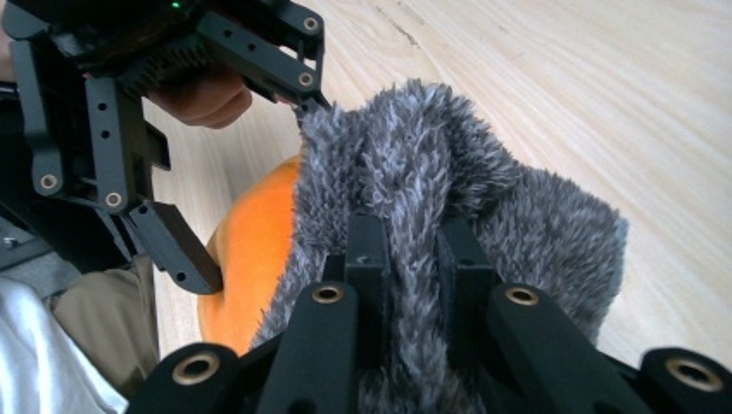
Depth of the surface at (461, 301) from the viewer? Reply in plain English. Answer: The distance from the camera to the surface at (461, 301) is 7.1 cm.
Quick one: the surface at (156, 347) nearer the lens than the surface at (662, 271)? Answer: nope
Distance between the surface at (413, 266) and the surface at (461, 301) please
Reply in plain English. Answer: The surface at (461, 301) lies at a distance from the surface at (413, 266) of about 1.2 cm.
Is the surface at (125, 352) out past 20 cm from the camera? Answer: yep
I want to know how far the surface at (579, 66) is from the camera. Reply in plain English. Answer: The range from the camera to the surface at (579, 66) is 31.1 cm.
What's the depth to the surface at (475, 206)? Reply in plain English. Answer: Judging by eye, the surface at (475, 206) is 9.2 cm from the camera.
